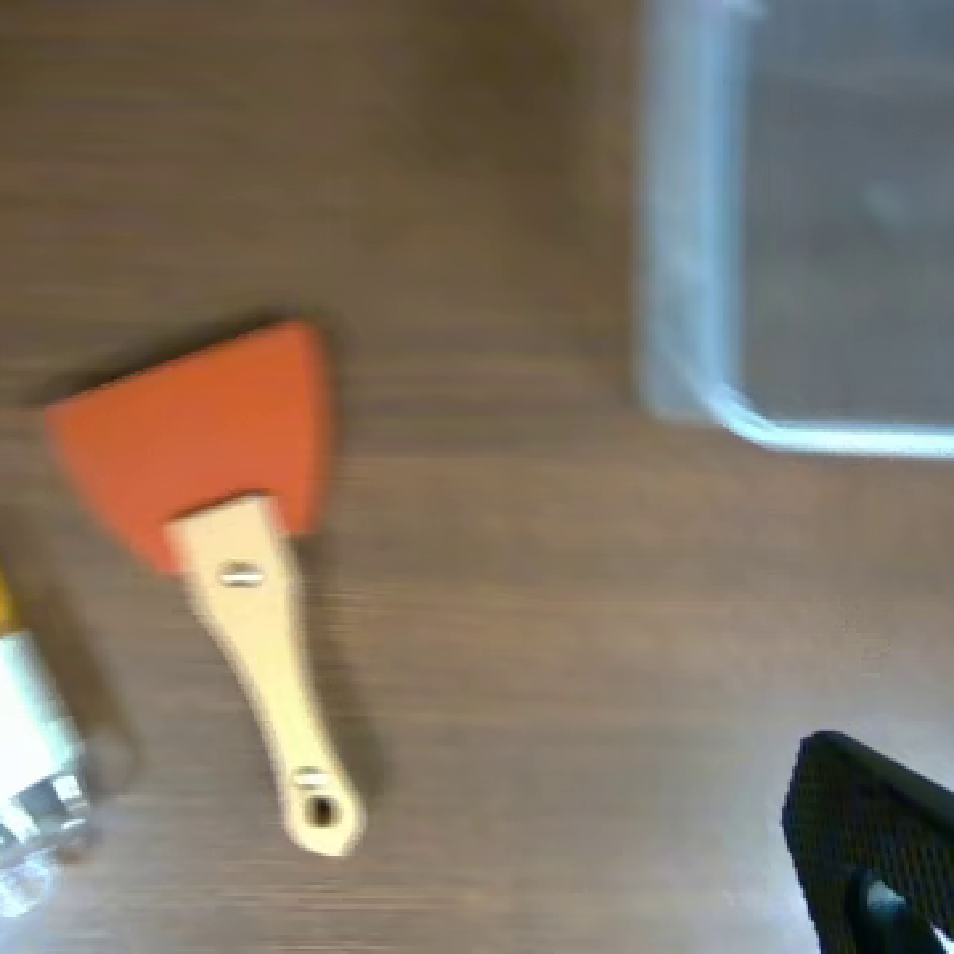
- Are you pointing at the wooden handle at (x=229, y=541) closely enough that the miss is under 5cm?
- no
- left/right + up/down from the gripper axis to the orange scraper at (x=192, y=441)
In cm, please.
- To center the orange scraper at (x=192, y=441) on the tool axis, the gripper moves 6.8cm to the left and 4.8cm down.
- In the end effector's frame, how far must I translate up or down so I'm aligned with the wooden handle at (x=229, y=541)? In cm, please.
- In gripper coordinates, the vertical correction needed to align with the wooden handle at (x=229, y=541) is 7.9cm down.
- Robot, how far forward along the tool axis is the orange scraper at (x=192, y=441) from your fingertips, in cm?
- It's 20.5cm.
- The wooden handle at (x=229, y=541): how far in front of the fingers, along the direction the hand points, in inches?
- Roughly 7.4in ahead of the tips.
